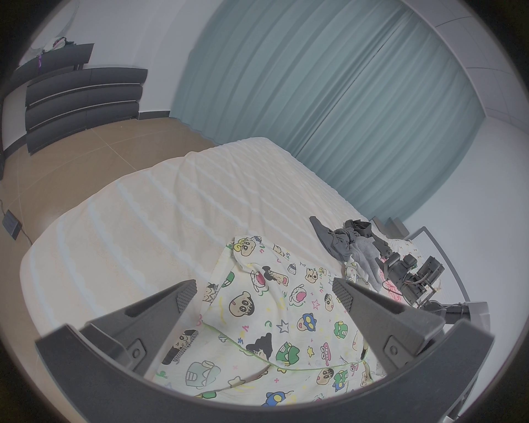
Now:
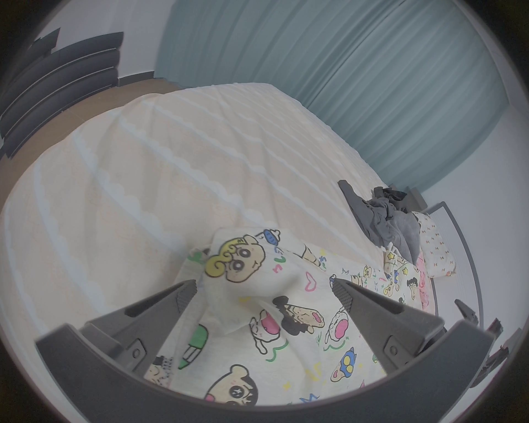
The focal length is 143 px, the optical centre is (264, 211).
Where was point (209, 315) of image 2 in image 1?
[234, 268]
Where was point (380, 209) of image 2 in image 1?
[342, 235]
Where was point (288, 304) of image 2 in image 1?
[268, 270]
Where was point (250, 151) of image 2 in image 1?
[251, 199]
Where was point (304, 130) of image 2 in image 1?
[288, 181]
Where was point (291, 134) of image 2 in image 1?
[277, 185]
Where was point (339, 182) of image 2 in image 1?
[310, 217]
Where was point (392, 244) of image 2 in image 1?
[352, 259]
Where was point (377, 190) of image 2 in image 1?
[347, 222]
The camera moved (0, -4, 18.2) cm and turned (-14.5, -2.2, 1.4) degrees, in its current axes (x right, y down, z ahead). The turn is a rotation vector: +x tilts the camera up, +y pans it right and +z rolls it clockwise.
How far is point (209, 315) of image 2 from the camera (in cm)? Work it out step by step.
In image 1: (234, 268)
Lens distortion: too large to triangulate
Depth by eye: about 9.1 cm
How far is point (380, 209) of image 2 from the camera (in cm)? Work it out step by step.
In image 1: (342, 235)
Lens distortion: too large to triangulate
Depth by eye: about 35.1 cm
